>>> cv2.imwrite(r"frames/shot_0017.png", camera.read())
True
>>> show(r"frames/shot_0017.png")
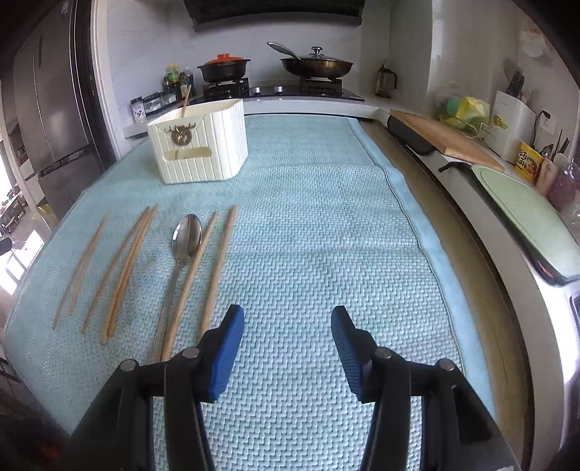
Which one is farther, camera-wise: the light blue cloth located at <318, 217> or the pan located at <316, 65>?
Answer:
pan
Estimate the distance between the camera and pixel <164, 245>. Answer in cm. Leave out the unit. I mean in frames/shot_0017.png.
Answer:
26.0
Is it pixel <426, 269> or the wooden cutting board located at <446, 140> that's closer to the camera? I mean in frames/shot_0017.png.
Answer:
pixel <426, 269>
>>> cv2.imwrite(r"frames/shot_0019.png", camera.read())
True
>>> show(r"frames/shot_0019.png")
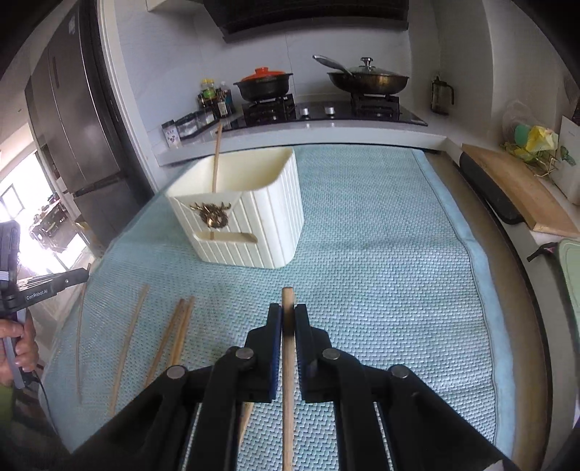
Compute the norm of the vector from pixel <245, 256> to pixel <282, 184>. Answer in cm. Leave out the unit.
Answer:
11.2
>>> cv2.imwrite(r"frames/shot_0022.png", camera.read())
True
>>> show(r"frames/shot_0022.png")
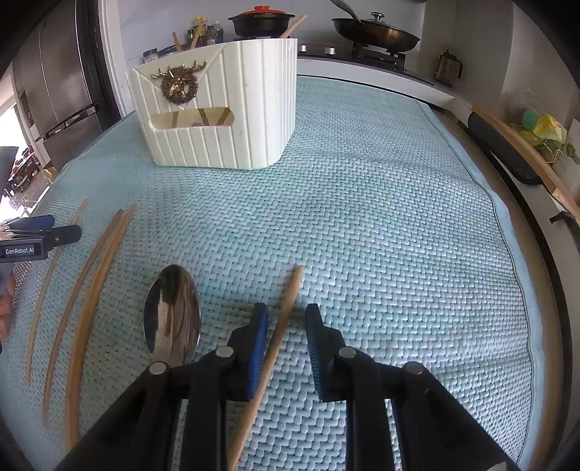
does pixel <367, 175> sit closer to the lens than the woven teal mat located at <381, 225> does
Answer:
nope
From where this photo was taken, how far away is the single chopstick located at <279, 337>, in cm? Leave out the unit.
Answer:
12.0
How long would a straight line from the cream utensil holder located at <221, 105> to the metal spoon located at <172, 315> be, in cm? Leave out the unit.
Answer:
15.9
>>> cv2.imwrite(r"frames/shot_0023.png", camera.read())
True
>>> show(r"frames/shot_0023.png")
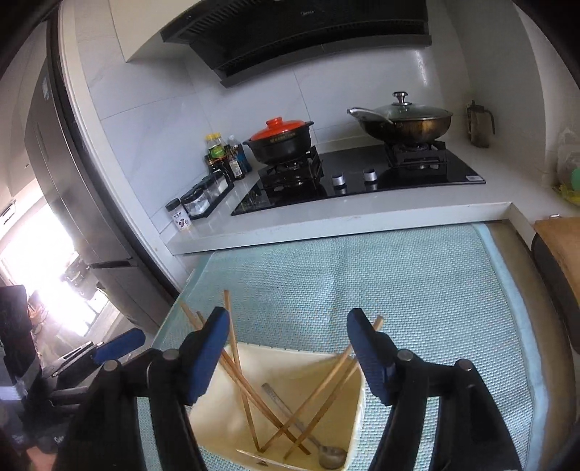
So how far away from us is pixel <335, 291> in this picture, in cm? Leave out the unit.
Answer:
40.1
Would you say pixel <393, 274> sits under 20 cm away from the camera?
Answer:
nope
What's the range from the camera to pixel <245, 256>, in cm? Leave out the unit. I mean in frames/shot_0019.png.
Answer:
29.8
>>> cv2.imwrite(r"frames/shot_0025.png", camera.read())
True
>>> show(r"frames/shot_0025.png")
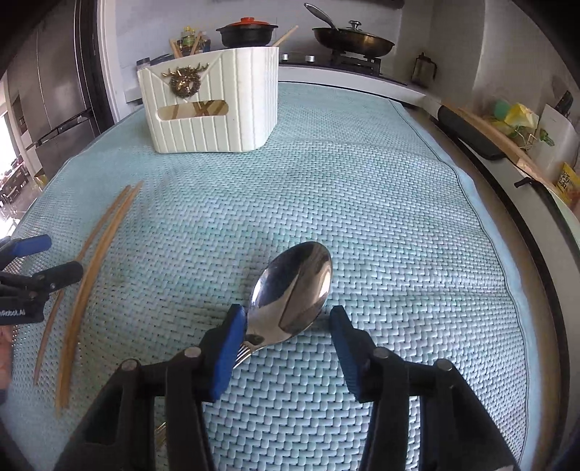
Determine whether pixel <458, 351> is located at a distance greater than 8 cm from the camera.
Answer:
yep
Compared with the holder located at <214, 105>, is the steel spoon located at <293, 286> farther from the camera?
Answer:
nope
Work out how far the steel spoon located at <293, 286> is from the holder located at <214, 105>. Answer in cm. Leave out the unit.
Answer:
21.2
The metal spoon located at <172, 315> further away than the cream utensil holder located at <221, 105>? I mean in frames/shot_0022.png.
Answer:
nope
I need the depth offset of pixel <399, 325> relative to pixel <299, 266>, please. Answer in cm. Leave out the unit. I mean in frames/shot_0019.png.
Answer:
-8.7
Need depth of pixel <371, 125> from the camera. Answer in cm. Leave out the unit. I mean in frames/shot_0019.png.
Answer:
54.3
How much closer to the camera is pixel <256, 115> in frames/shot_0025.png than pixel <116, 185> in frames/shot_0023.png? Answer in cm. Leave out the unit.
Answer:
30.1
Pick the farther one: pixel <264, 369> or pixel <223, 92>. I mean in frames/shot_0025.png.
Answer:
pixel <223, 92>
